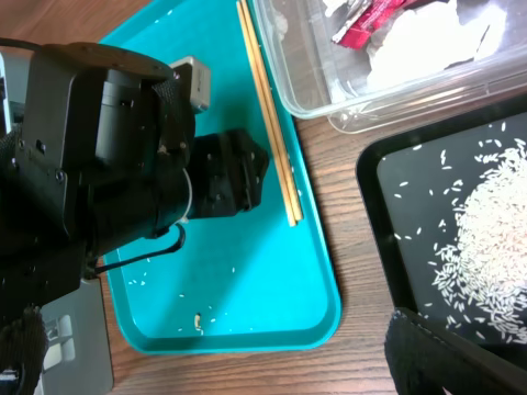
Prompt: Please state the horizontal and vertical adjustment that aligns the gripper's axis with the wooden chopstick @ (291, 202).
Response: right 7.5 centimeters and down 8.1 centimeters

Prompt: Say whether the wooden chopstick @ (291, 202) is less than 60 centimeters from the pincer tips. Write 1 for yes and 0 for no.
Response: 1

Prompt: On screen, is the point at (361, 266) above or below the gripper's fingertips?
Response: above

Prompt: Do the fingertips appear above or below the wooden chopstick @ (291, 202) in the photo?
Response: below

